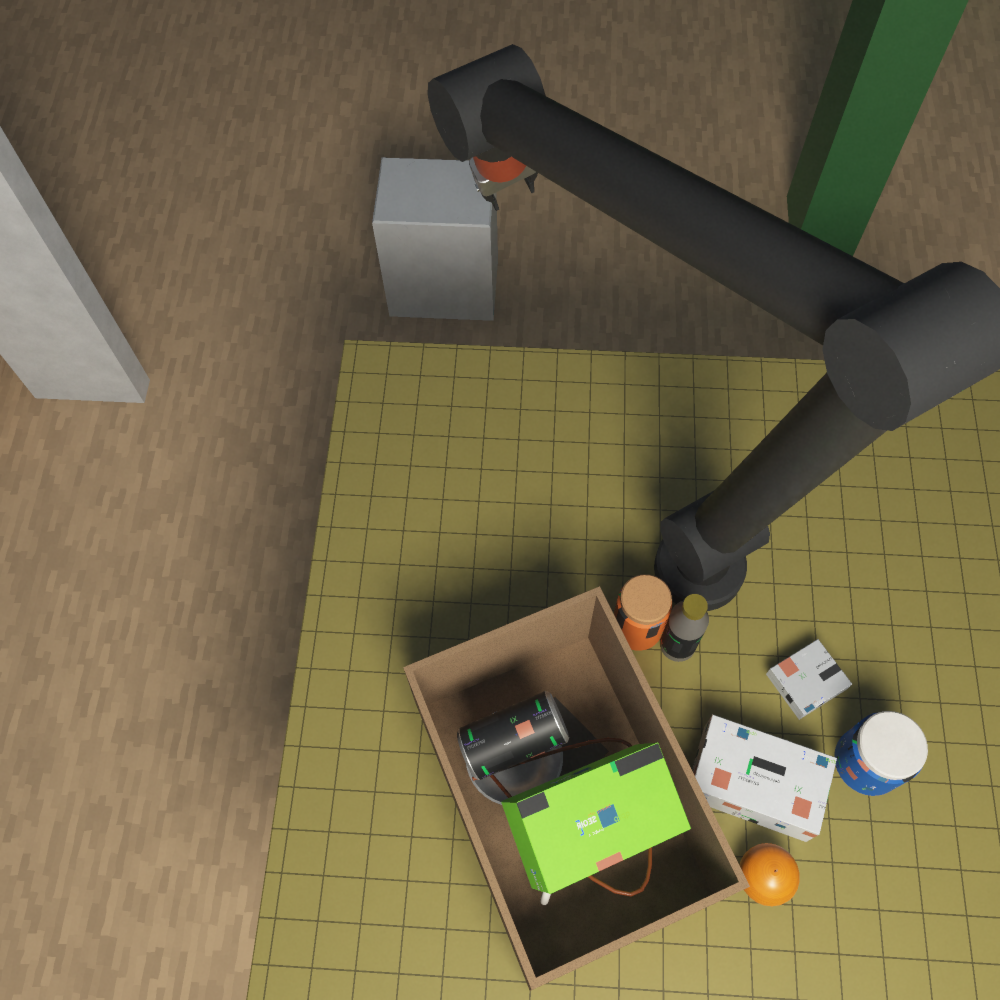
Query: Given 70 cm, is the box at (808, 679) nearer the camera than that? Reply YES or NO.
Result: NO.
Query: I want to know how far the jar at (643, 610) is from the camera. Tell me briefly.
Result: Maybe 133 cm.
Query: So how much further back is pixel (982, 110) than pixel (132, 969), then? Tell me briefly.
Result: By about 91 cm.
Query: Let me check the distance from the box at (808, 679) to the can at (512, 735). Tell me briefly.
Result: Best guess: 43 cm.
